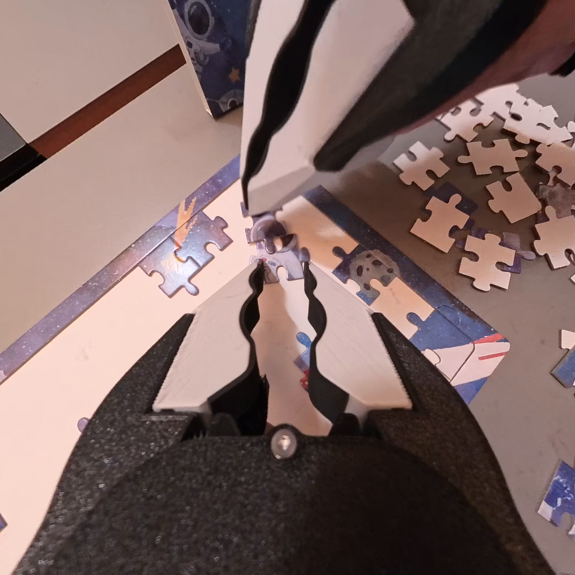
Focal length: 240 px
Report the depth value at point (474, 244). Answer in cm. Answer in JSON. Answer: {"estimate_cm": 15.7}
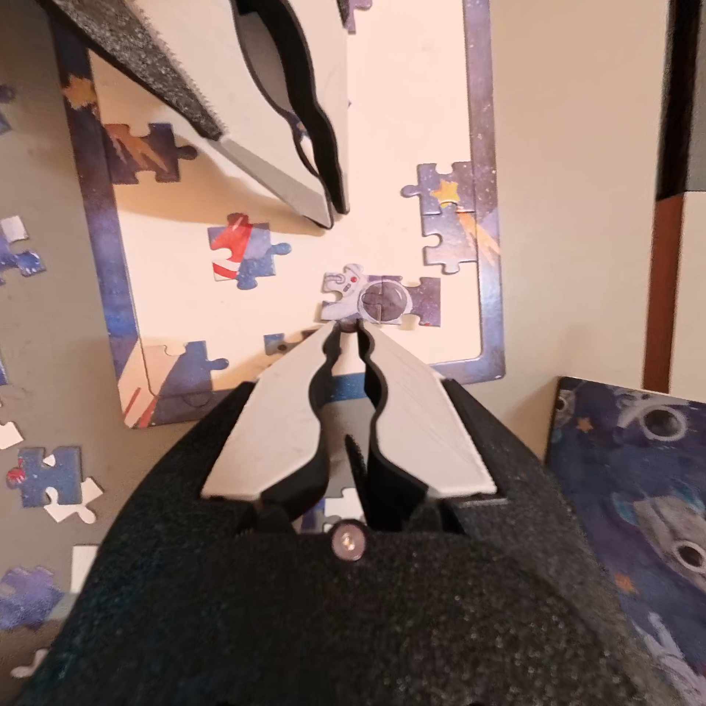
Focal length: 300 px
Report the depth value at point (492, 29). Answer in cm. Answer in JSON. Answer: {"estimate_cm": 15.9}
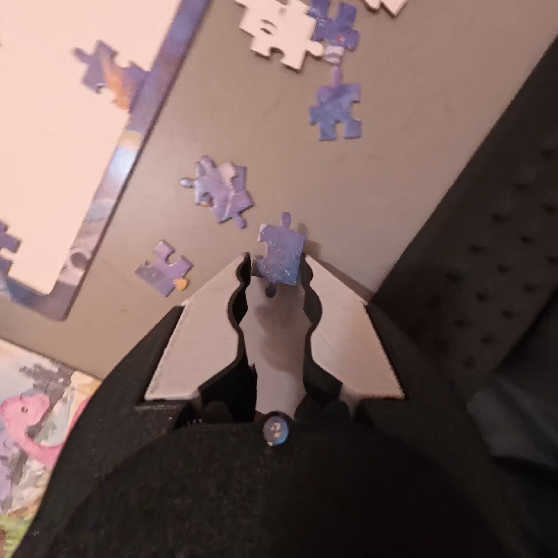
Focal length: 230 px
Report the depth value at point (310, 273). Answer in cm. Answer in JSON. Answer: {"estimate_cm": 11.8}
